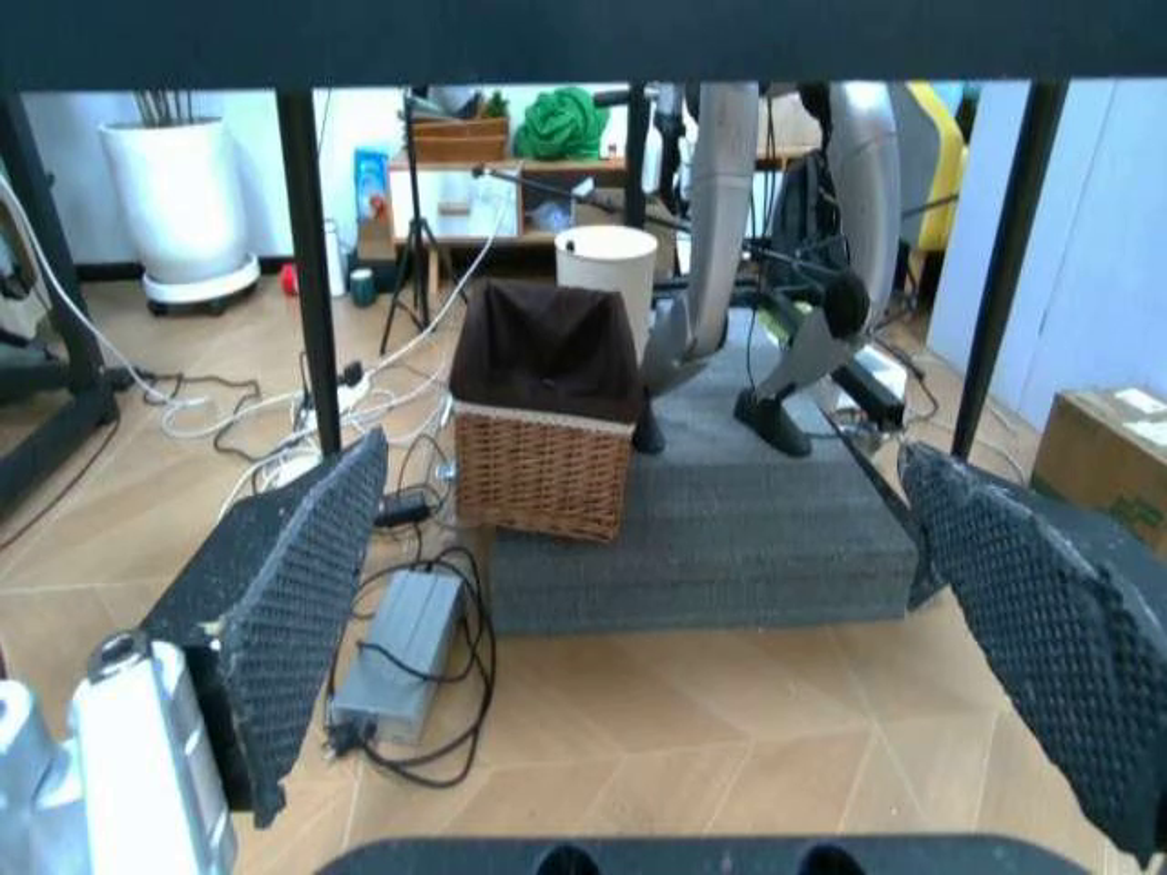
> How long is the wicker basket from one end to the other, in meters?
0.293 meters
